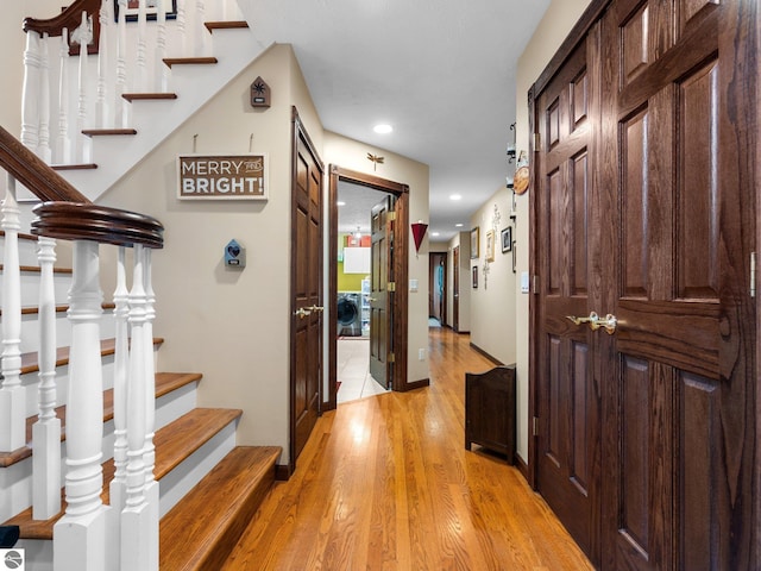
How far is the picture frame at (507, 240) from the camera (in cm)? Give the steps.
Edges: (506, 227), (507, 252)
Physical span ≈ 33.5 cm
Span in pixels = √((507 − 506)² + (252 − 227)²) = 25 px
Focal length ≈ 360 px
Distance = focal length × physical span / span in pixels = 360 × 33.5 / 25 = 482.4 cm
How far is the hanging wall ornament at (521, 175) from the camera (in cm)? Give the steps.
Edges: (523, 150), (520, 195)
Physical span ≈ 26.5 cm
Span in pixels = √((523 − 520)² + (195 − 150)²) = 45 px
Distance = focal length × physical span / span in pixels = 360 × 26.5 / 45 = 212.0 cm
